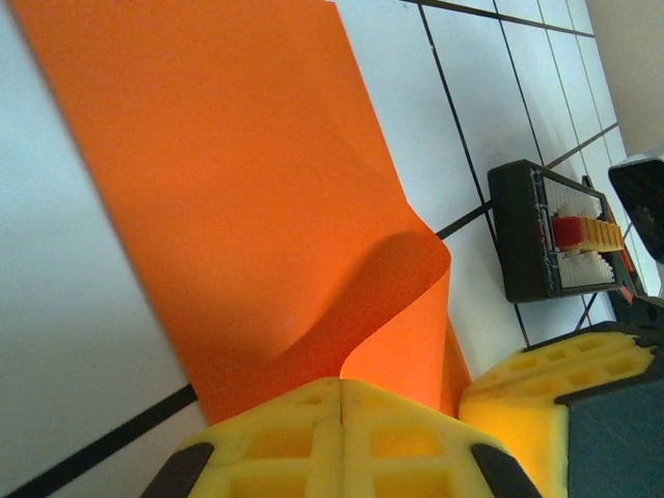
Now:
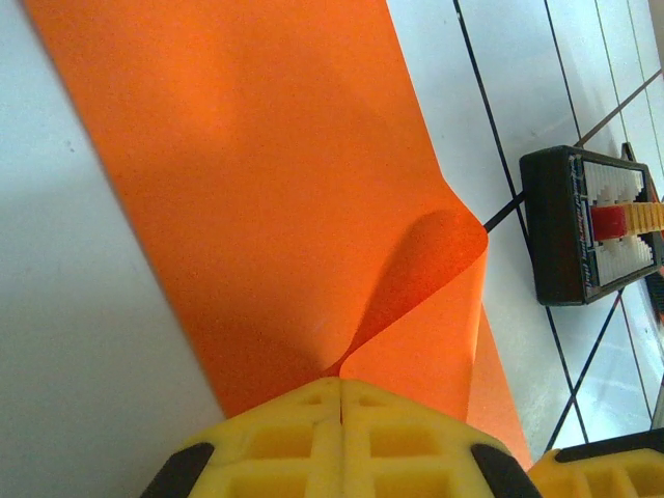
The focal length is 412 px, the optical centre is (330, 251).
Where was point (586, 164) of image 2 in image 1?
[546, 179]
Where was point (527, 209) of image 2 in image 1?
[495, 215]
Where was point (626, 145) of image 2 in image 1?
[585, 177]
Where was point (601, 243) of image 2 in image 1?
[562, 250]
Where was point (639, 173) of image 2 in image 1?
[597, 200]
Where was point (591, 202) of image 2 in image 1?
[552, 213]
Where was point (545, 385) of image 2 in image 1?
hidden
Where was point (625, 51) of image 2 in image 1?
[582, 101]
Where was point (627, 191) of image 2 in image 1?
[586, 211]
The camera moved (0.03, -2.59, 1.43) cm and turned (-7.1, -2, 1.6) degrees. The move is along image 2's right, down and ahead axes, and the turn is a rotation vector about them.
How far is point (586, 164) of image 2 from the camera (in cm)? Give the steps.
Same point in image 1: (546, 179)
Lens distortion: small
Without the rotation = (546, 179) rotated by (7.1, 2, -1.6) degrees = (569, 116)
Parallax in y = 116 - 164 = -48 px
Pixels from centre = 116 - 251 = -135 px
Depth = (focal length * move down - pixels from centre * move ahead) / parallax = (412 * (-2.59) - (-135) * 1.43) / (-48) = (-1067.08 - (-193.05)) / (-48) = -874.03 / (-48) = 18.2 cm
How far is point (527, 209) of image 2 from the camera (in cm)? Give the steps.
Same point in image 1: (495, 215)
Lens distortion: small
Without the rotation = (495, 215) rotated by (7.1, 2, -1.6) degrees = (514, 157)
Parallax in y = 157 - 209 = -52 px
Pixels from centre = 157 - 251 = -94 px
Depth = (focal length * move down - pixels from centre * move ahead) / parallax = (412 * (-2.59) - (-94) * 1.43) / (-52) = (-1067.08 - (-134.42)) / (-52) = -932.66 / (-52) = 17.9 cm
